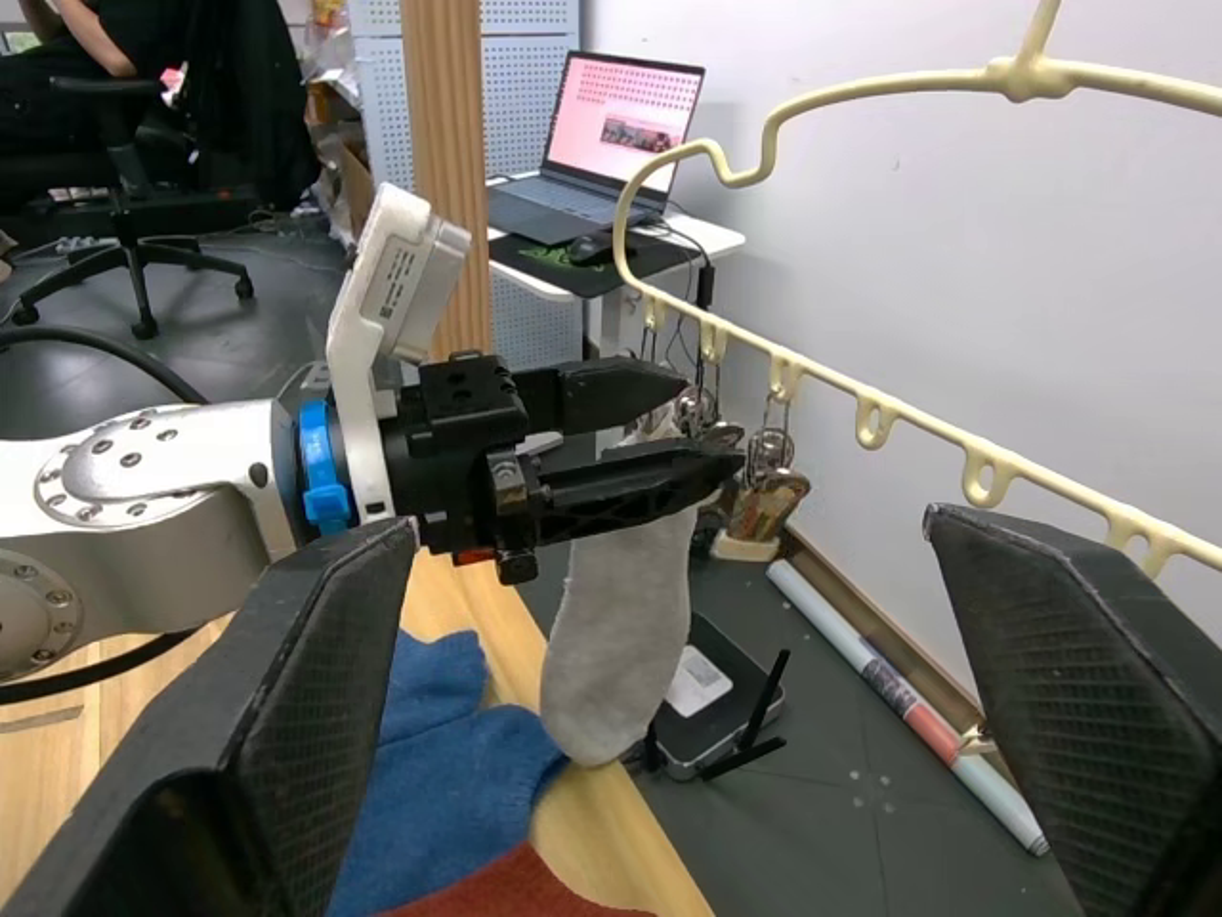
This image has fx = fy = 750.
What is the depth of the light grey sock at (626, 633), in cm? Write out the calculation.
Actual size ≈ 5.6 cm
Opposite edges: (555, 621), (685, 644)
Size in the image = sqrt((685 - 555)^2 + (644 - 621)^2) = 132 px
Distance from the camera = focal length * actual size / size in the image = 750 * 5.6 / 132 = 31.8 cm
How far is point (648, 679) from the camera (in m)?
0.33
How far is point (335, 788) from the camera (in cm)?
7.4
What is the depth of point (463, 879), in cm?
32.6
